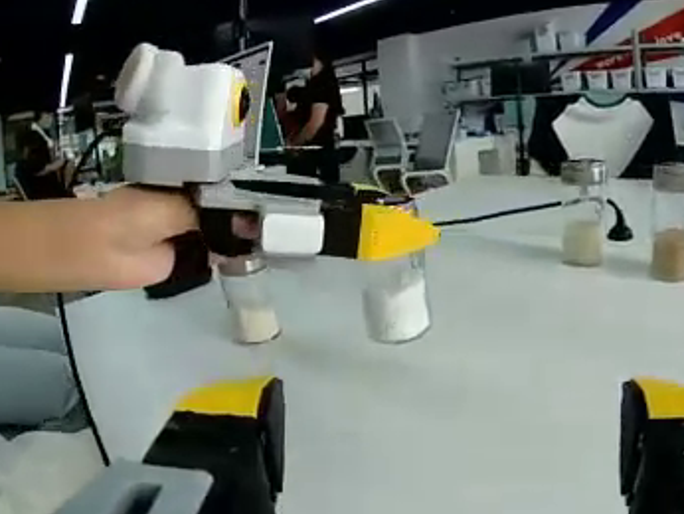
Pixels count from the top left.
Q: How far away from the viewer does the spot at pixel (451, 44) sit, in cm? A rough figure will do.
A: 524
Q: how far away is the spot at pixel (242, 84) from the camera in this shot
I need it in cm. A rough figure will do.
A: 22
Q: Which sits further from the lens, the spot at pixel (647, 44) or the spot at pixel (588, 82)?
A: spot at pixel (588, 82)
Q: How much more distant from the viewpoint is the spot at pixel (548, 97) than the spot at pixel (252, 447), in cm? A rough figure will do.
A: 104
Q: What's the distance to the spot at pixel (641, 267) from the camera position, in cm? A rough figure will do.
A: 38
